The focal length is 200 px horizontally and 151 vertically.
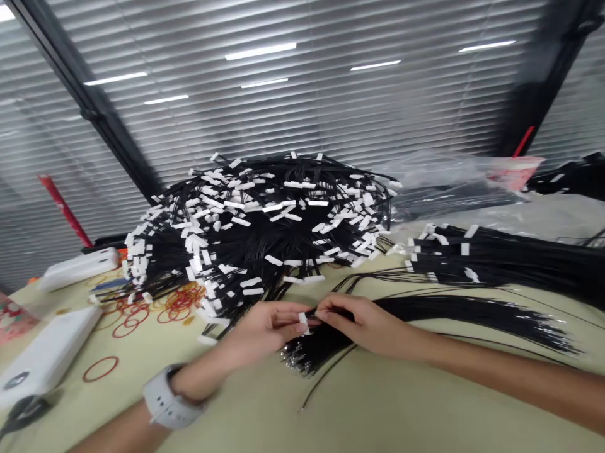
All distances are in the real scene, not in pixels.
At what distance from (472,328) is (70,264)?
2.658ft

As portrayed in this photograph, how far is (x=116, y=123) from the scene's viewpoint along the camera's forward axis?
1.463 feet

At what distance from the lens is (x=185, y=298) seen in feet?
1.118

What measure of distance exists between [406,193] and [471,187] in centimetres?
14.1

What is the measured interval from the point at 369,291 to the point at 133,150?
27.75 inches

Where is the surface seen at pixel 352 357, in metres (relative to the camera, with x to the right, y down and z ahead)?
(0.055, 0.201, 0.240)

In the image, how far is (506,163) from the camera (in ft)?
1.776

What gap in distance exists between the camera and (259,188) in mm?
335

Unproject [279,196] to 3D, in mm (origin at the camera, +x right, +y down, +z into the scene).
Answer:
(-44, -73, 359)

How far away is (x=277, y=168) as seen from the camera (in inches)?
15.18

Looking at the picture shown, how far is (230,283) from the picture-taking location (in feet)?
0.969

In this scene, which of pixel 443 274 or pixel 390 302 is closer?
pixel 390 302

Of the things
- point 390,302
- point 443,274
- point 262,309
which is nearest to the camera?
point 262,309

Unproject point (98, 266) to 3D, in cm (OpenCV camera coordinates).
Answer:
(-51.0, 13.1, 43.9)

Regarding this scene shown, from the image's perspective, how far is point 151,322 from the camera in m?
0.301

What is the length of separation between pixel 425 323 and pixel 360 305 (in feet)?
0.337

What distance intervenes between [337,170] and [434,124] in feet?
1.252

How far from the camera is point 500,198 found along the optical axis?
486 millimetres

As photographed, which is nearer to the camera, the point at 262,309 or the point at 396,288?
the point at 262,309

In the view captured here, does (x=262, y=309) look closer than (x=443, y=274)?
Yes

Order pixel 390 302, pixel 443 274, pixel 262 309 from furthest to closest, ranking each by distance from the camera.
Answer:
pixel 443 274
pixel 390 302
pixel 262 309

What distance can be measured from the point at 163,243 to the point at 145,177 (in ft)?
0.932

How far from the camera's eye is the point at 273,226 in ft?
1.197
